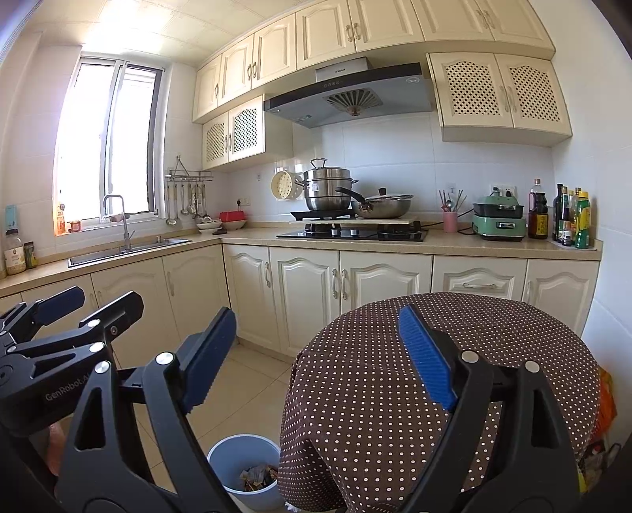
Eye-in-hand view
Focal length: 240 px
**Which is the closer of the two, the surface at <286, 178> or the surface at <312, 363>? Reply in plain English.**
Comparing how far the surface at <286, 178> and the surface at <312, 363> are from the camera, the nearer is the surface at <312, 363>.

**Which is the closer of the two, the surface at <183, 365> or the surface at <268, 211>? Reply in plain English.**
Comparing how far the surface at <183, 365> and the surface at <268, 211> are from the camera, the nearer is the surface at <183, 365>.

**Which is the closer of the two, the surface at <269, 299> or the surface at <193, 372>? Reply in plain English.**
Comparing how far the surface at <269, 299> and the surface at <193, 372> are from the camera, the nearer is the surface at <193, 372>.

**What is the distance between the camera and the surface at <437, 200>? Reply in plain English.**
The camera sees the surface at <437, 200> at a depth of 132 centimeters.

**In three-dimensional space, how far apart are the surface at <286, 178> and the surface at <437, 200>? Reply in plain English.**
distance from the surface at <286, 178> to the surface at <437, 200> is roughly 111 centimeters

